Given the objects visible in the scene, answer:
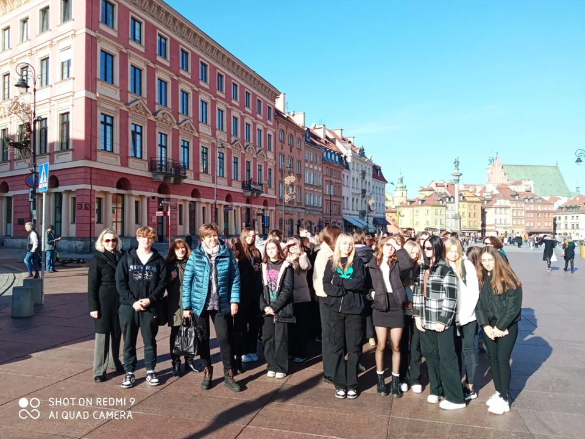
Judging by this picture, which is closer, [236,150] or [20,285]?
[20,285]

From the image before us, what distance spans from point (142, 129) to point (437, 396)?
95.4ft

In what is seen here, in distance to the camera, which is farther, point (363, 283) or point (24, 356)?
point (24, 356)

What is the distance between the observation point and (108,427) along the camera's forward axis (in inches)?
160

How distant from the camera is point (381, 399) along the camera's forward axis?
4.80 meters

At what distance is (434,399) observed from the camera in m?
4.72

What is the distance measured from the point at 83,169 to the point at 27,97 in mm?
7637

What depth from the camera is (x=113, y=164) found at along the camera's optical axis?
2723 cm

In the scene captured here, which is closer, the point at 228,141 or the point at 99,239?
the point at 99,239

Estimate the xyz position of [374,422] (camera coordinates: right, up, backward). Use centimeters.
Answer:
(79, -196, -421)

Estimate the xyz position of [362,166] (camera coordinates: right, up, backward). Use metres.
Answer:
(12.78, 9.65, -79.94)

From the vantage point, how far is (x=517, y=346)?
23.2 feet

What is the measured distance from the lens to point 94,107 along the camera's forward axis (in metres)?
25.8

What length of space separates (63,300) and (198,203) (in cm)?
2598

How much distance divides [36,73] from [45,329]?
25597 mm

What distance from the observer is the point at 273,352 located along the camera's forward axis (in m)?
5.66

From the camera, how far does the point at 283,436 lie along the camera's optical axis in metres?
3.88

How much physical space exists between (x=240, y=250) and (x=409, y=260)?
2202 mm

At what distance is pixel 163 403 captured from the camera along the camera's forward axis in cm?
459

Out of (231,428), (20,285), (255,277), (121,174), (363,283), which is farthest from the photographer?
(121,174)

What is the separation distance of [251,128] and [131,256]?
41178 millimetres

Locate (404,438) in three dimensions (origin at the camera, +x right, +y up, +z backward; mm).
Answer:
(995, -1950, -3887)

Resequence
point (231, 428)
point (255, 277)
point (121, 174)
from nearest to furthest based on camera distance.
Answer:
point (231, 428)
point (255, 277)
point (121, 174)
